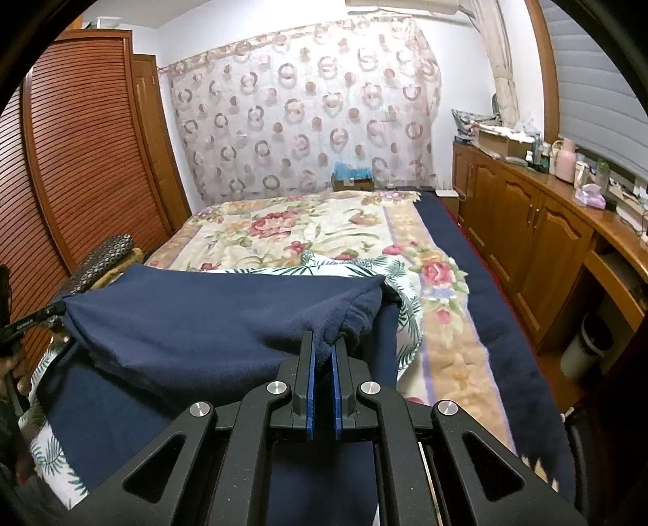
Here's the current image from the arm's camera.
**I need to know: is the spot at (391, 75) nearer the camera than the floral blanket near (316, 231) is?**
No.

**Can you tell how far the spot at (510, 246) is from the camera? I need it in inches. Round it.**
Roughly 46 inches.

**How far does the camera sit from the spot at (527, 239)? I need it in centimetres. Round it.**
Roughly 99 centimetres.

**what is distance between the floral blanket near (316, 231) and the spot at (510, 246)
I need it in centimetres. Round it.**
Roughly 112 centimetres.

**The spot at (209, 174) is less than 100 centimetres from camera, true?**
No.

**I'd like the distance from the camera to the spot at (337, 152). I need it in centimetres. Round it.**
Roughly 187 centimetres.

